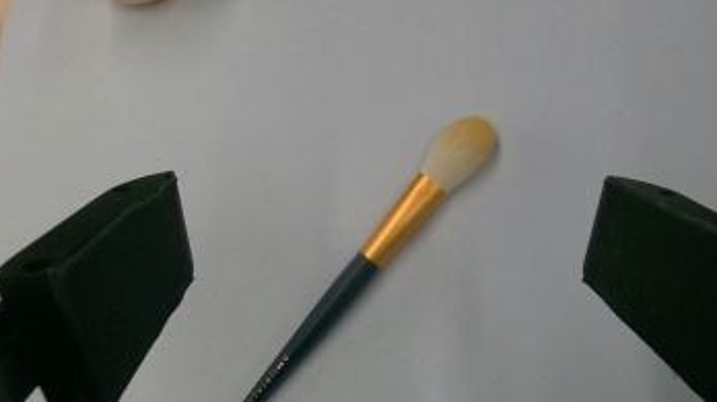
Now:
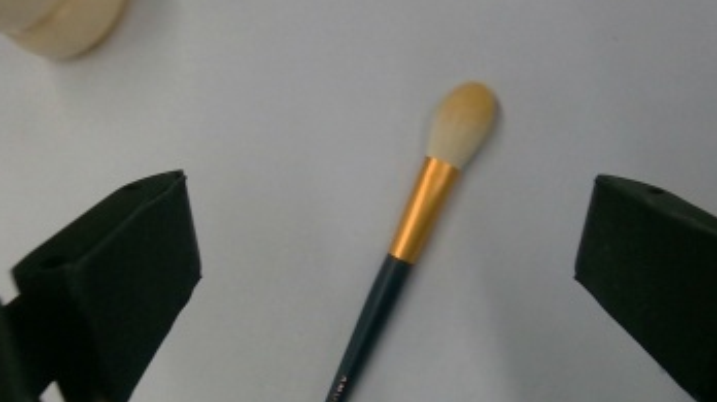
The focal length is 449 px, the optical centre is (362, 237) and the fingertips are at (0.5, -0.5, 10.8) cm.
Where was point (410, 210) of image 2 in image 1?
[389, 220]
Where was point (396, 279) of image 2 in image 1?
[359, 279]
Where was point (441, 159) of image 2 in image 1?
[433, 179]
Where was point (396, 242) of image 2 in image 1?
[369, 245]
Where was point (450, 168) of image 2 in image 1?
[438, 188]
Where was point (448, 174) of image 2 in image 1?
[434, 194]
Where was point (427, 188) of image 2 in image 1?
[411, 203]
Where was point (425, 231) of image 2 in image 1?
[399, 241]
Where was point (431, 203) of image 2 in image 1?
[411, 217]
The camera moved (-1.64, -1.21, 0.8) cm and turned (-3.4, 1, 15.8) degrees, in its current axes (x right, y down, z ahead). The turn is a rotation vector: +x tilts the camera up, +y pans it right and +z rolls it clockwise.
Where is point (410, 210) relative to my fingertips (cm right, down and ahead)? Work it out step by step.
Same point in image 1: (389, 220)
Lens distortion: small
Corrected for the turn = (389, 220) rotated by (3.4, -1, -15.8) degrees = (372, 188)
Shift in x = 372 - 410 = -38 px
Pixels from centre = 372 - 362 = 10 px
Depth = (focal length * move right - pixels from centre * move ahead) / shift = (449 * (-1.64) - 10 * 0.8) / (-38) = (-736.36 - 8) / (-38) = -744.36 / (-38) = 19.6 cm
Right of the camera = (x - centre x) * depth / focal length = (410 - 362) * 19.6 / 449 = 2.1 cm
Down from the camera = (y - centre y) * depth / focal length = (210 - 237) * 19.6 / 449 = -1.2 cm
From the fingertips = (right, down, depth) - fingertips = (2.1, -1.2, 19.6) - (0.5, -0.5, 10.8) = (1.6, -0.7, 8.8) cm
Is that point where the fingertips would close? no
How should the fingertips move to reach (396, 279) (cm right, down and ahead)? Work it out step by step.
Same point in image 1: (359, 279)
Lens distortion: small
Corrected for the turn = (359, 279) rotated by (3.4, -1, -15.8) degrees = (359, 253)
Shift in x = 359 - 396 = -37 px
Pixels from centre = 359 - 362 = -3 px
Depth = (focal length * move right - pixels from centre * move ahead) / shift = (449 * (-1.64) - (-3) * 0.8) / (-37) = (-736.36 - (-2.4)) / (-37) = -733.96 / (-37) = 19.8 cm
Right of the camera = (x - centre x) * depth / focal length = (396 - 362) * 19.8 / 449 = 1.5 cm
Down from the camera = (y - centre y) * depth / focal length = (279 - 237) * 19.8 / 449 = 1.9 cm
From the fingertips = (right, down, depth) - fingertips = (1.5, 1.9, 19.8) - (0.5, -0.5, 10.8) = (1.0, 2.4, 9.0) cm
Is that point where the fingertips would close? no
